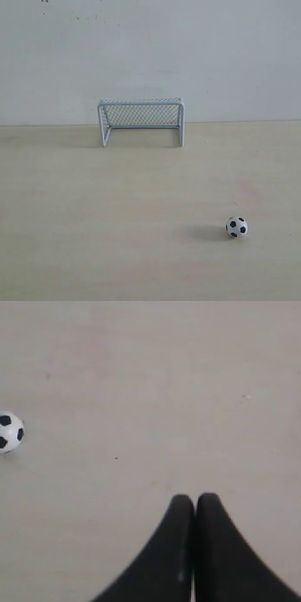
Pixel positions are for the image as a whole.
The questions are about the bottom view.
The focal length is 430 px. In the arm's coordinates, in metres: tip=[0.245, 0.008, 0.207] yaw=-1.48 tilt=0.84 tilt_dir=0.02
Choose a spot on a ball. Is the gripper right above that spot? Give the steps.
Ball: pixel (0, 432)
Going straight down, the gripper lands at: (168, 594)
Offset right in the image ≈ -0.135 m
Offset up in the image ≈ 0.111 m
Image right, in the arm's axes = (cos(yaw), sin(yaw)) = (cos(-1.48), sin(-1.48)) = (0.091, -0.996)
Image up, in the arm's axes = (-sin(yaw), cos(yaw)) = (0.996, 0.091)
Move = offset right * image right + offset up * image up = -0.135 * (0.091, -0.996) + 0.111 * (0.996, 0.091) = (0.098, 0.145) m
New position = tip + move = (0.245, 0.008) + (0.098, 0.145) = (0.343, 0.153) m
Length of the move = sqrt(0.098^2 + 0.145^2) = 0.175 m
Lined up (within 0.02 m)? 0.175 >= 0.02, so no
